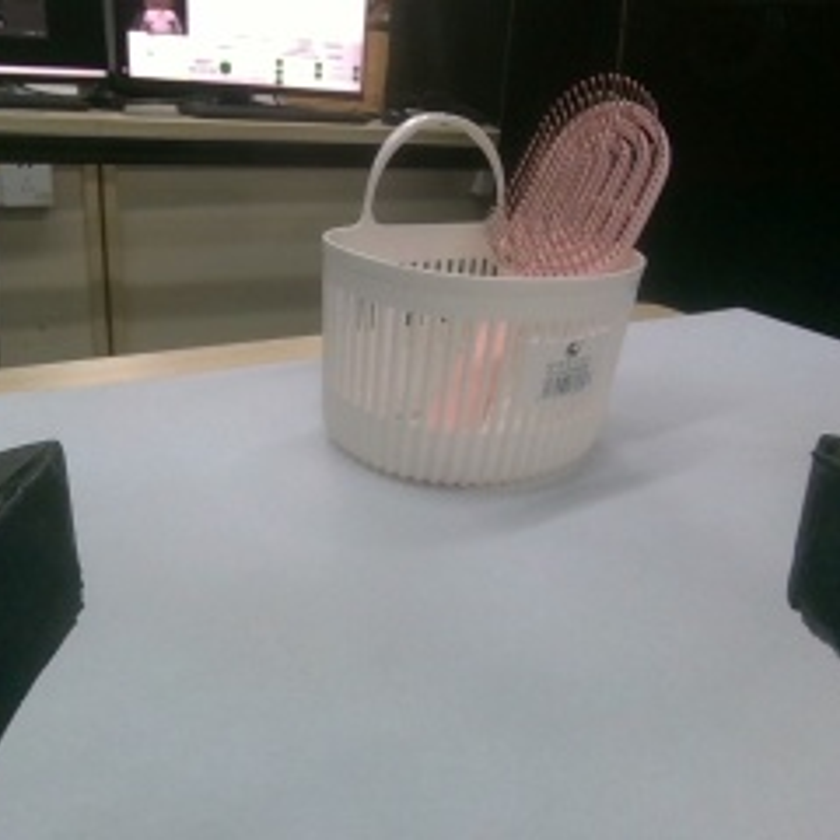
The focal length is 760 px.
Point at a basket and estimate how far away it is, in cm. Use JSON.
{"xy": [474, 351], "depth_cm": 31.7}
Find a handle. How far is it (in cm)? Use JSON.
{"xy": [432, 120], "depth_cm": 37.2}
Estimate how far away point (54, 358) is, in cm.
148.0
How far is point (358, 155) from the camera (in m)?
1.50
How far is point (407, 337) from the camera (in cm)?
32.1
